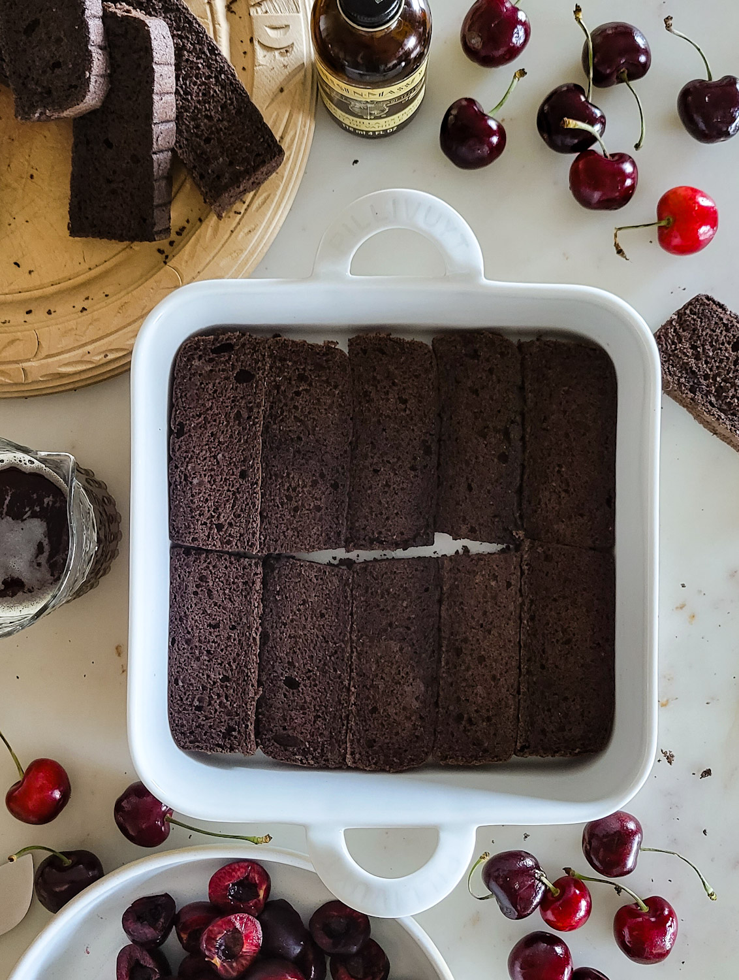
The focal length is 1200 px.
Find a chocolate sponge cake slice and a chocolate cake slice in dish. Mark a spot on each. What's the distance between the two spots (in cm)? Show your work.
Chocolate sponge cake slice: at (217, 440), depth ≈ 48.9 cm
Chocolate cake slice in dish: at (213, 650), depth ≈ 49.3 cm
Gap in the image plane ≈ 8.6 cm
Depth gap = 49.3 - 48.9 = 0.4 cm
Total distance = √(gap in the image plane² + depth gap²) = √(8.6² + 0.4²) = 8.6 cm
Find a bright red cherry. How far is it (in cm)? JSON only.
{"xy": [680, 221], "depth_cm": 49.6}
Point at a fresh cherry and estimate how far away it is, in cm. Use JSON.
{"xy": [156, 819], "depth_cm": 50.1}
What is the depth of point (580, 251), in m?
0.509
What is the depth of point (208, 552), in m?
0.495
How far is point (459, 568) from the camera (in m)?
0.502
